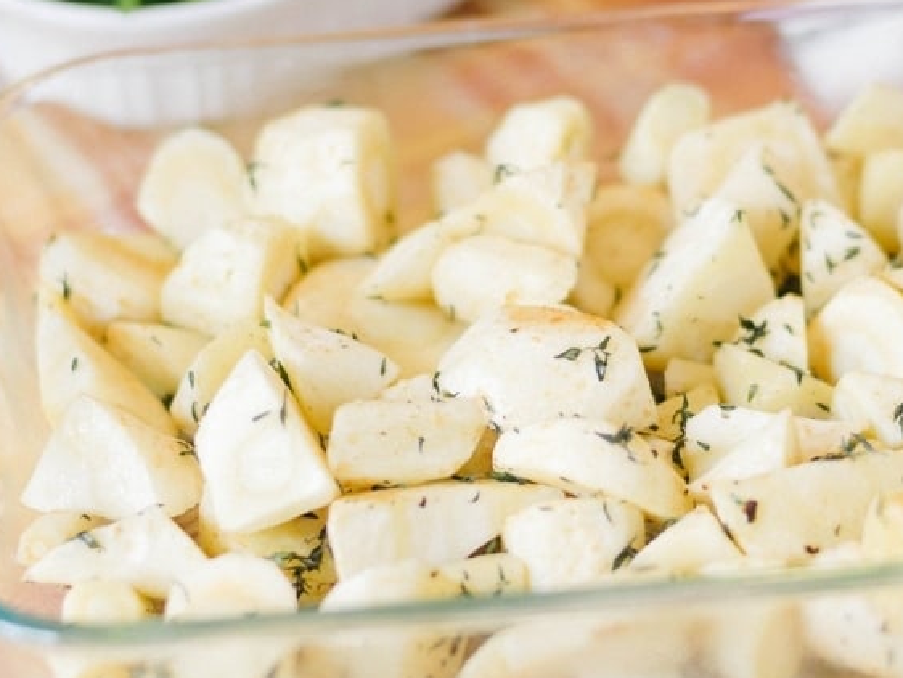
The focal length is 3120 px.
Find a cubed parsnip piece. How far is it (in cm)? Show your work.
Location: (424, 521)
Endpoints: (328, 540), (559, 494)
Apparent size = √((559 − 328)² + (540 − 494)²) = 236 px
Real size ≈ 5.2 cm
Distance from the camera = focal length × real size ÷ apparent size = 3120 × 5.2 ÷ 236 = 68.7 cm
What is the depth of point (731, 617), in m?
0.656
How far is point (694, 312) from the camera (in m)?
0.746
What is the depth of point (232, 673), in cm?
65.8
